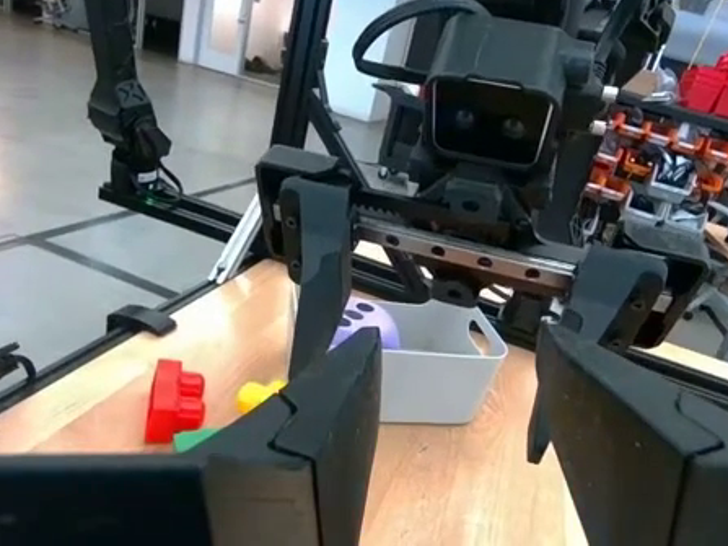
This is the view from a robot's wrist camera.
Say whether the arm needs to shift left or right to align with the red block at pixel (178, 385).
left
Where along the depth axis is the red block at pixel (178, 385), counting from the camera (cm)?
~40.8 centimetres
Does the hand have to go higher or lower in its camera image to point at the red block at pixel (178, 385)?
down
